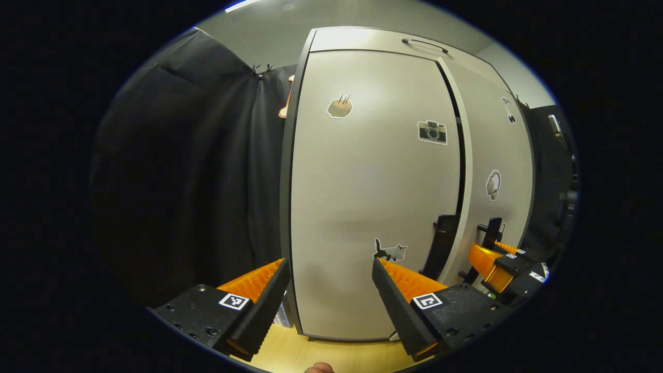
depth to the pale shoe cabinet at column 362, row 207 = 22.1 centimetres
depth to the spot at column 370, row 216 = 22.1 centimetres
depth to the spot at column 207, row 177 = 57.1 centimetres
depth to the spot at column 258, row 117 = 74.0 centimetres
depth to the spot at column 332, row 108 = 21.7 centimetres
